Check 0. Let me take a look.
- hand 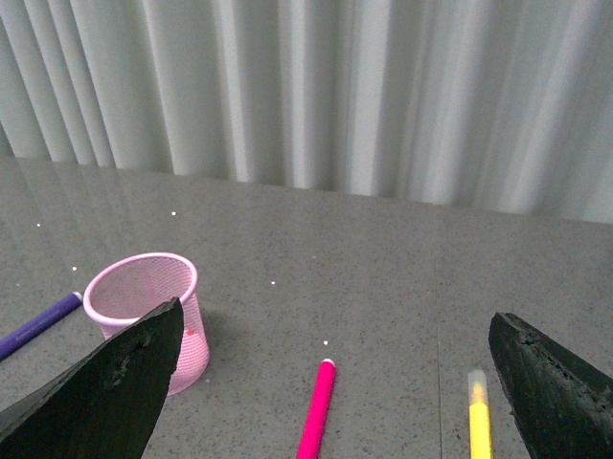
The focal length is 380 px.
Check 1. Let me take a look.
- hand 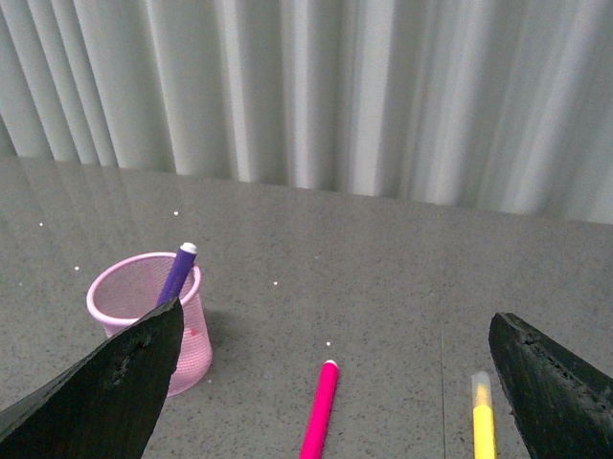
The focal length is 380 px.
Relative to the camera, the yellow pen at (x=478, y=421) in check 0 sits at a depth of 11.8 inches.
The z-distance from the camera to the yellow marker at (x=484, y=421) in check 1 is 11.8 inches.
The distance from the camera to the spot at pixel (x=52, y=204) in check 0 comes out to 25.4 inches.
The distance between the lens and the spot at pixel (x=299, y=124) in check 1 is 25.9 inches.
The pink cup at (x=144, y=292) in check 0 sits 14.0 inches from the camera.
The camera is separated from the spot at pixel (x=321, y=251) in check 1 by 20.6 inches.
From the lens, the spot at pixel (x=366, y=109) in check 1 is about 24.0 inches away.
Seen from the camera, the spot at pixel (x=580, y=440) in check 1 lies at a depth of 2.8 inches.
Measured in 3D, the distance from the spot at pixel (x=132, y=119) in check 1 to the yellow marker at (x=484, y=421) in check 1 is 29.1 inches.
